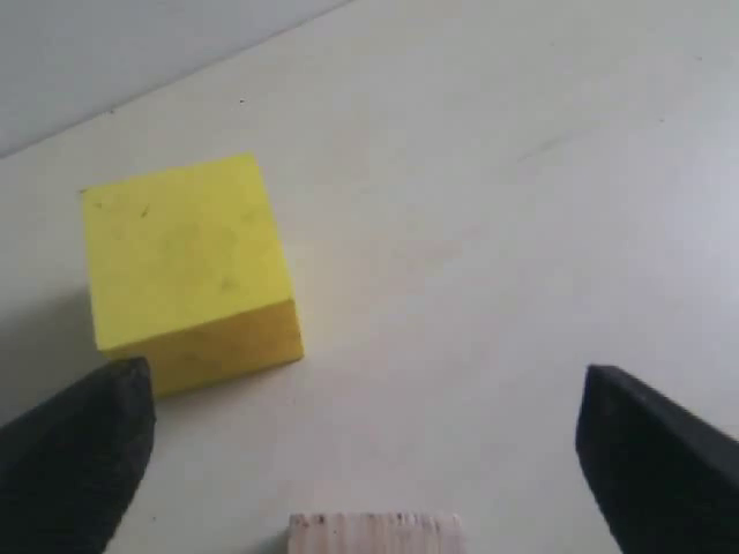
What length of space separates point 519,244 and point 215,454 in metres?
0.157

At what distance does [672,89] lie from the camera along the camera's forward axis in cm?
31.6

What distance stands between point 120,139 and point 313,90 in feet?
0.324

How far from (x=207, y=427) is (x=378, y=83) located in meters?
0.192

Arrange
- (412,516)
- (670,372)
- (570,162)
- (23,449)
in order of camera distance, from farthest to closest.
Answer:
1. (570,162)
2. (670,372)
3. (412,516)
4. (23,449)

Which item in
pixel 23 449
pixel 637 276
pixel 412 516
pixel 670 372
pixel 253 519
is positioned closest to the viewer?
pixel 23 449

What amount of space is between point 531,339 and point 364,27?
198 millimetres

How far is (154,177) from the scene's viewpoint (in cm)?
20.0

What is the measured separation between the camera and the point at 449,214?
0.882 ft

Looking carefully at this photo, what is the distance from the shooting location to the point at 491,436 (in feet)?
0.725

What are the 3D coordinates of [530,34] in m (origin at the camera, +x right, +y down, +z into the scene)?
(0.094, -0.125, 0.330)

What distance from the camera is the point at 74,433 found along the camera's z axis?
0.090m

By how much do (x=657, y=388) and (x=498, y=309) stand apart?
0.070m

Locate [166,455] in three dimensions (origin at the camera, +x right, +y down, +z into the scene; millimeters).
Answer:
(-74, 75, 211)

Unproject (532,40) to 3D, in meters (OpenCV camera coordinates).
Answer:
(0.094, -0.120, 0.327)

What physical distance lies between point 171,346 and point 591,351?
16.8 cm

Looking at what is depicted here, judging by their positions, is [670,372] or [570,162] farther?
[570,162]

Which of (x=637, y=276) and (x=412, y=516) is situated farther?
(x=637, y=276)

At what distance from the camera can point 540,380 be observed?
0.764ft

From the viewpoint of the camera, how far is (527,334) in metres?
0.242

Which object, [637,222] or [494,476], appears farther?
[637,222]

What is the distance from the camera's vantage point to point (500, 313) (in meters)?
0.246

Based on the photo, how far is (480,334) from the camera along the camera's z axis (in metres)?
0.241
